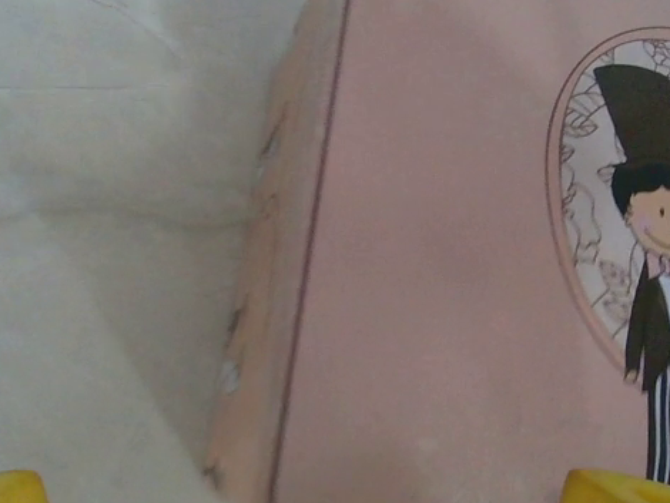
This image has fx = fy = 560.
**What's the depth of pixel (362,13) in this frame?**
About 0.136 meters

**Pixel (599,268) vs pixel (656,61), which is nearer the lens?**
Pixel (599,268)

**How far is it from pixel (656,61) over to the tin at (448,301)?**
About 0.103 meters

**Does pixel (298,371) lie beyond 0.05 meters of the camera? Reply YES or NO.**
YES

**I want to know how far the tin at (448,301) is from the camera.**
About 0.124 meters

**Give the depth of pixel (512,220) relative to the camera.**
About 0.136 meters

